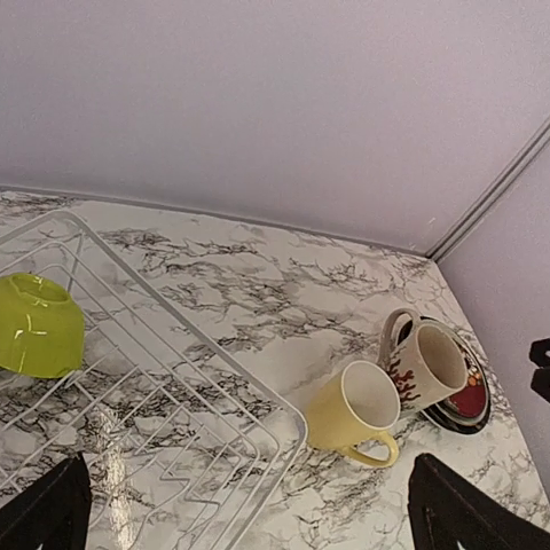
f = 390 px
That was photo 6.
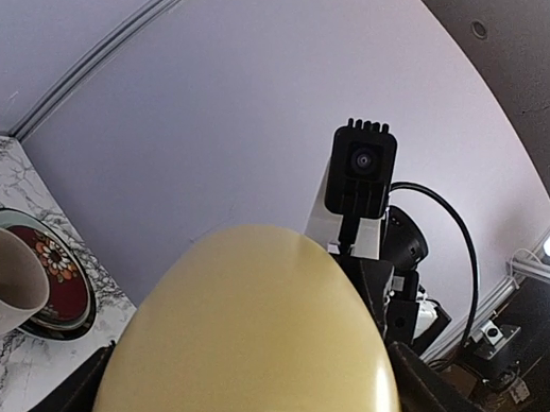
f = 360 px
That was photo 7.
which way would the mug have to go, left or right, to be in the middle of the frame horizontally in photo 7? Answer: Right.
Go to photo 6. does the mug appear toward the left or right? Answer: Right.
